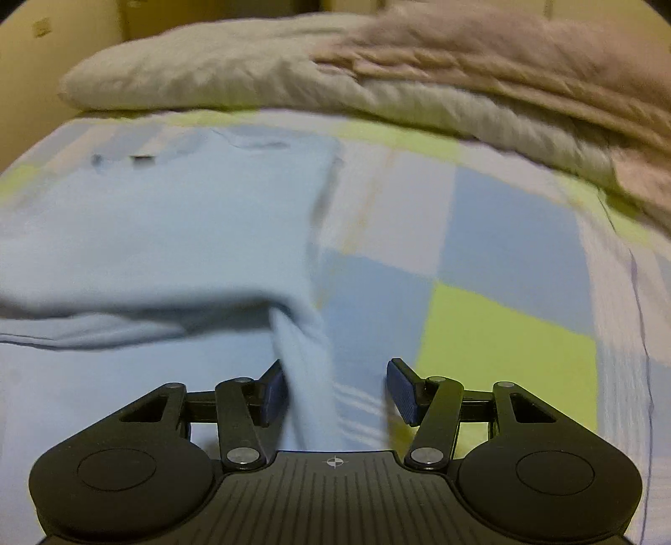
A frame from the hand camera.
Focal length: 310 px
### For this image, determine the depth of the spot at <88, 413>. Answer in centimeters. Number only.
12.4

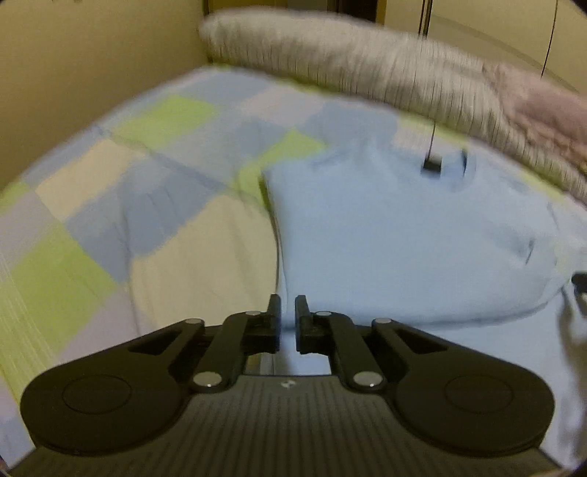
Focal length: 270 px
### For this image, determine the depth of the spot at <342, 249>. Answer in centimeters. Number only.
25.3

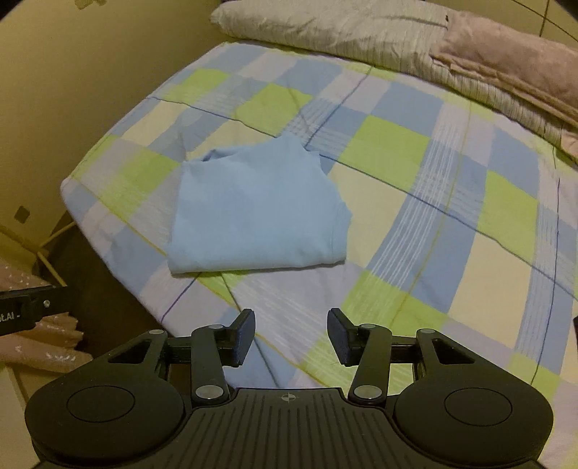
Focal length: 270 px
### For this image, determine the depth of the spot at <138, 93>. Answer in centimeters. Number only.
128.9

